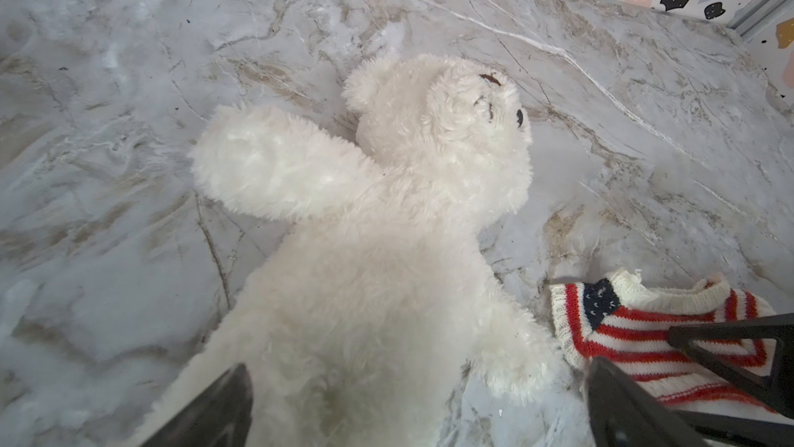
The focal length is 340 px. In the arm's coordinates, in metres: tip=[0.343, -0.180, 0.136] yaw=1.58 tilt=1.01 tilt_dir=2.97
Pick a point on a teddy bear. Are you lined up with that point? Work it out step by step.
Teddy bear: pixel (375, 303)
Where the gripper would land, going straight down: (382, 390)
Offset right in the image ≈ -0.006 m
Offset up in the image ≈ 0.029 m
Image right, in the arm's axes = (cos(yaw), sin(yaw)) = (cos(1.58), sin(1.58)) = (-0.009, 1.000)
Image up, in the arm's axes = (-sin(yaw), cos(yaw)) = (-1.000, -0.009)
Move = offset right * image right + offset up * image up = -0.006 * (-0.009, 1.000) + 0.029 * (-1.000, -0.009) = (-0.029, -0.006) m
Goal = tip + move = (0.343, -0.180) + (-0.029, -0.006) = (0.314, -0.186) m
Length of the move = sqrt((-0.029)^2 + (-0.006)^2) = 0.030 m
Lined up (within 0.02 m)? 0.030 >= 0.02, so no
